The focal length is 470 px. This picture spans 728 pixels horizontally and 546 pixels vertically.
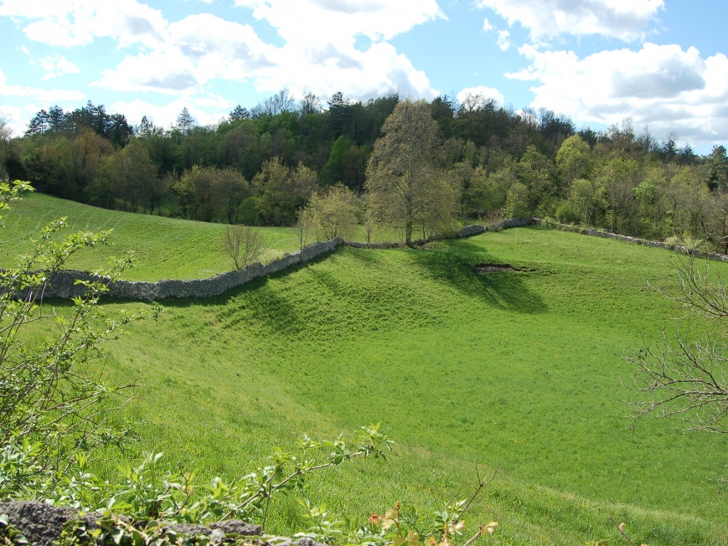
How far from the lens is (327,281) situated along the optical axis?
107 feet

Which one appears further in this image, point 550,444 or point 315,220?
point 315,220

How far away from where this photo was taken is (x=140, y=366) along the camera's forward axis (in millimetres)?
16095

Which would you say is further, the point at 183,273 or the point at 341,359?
the point at 183,273

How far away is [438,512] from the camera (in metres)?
3.47

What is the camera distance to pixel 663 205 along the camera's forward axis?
5854cm

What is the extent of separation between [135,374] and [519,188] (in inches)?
2277

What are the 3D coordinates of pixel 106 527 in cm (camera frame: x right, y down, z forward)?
(-164, 163, 301)

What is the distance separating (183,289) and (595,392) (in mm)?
21402

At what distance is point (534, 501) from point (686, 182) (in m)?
71.9

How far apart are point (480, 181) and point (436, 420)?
51970 millimetres

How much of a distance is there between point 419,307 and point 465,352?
6329 millimetres

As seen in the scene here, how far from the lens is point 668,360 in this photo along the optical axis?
24.9 metres

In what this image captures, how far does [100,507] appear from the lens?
389cm

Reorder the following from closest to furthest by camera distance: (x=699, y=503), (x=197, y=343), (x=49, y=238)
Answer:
(x=49, y=238), (x=699, y=503), (x=197, y=343)

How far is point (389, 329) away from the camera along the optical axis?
28586 millimetres

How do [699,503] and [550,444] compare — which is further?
[550,444]

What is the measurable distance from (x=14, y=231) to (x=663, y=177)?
7743 centimetres

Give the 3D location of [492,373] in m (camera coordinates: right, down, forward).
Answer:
(6.48, 5.06, 23.49)

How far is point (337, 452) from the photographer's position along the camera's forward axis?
155 inches

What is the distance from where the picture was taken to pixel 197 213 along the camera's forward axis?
6836 cm

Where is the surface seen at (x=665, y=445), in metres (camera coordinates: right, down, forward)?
(11.40, 6.53, 17.45)

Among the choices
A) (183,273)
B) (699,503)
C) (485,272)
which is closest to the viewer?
(699,503)
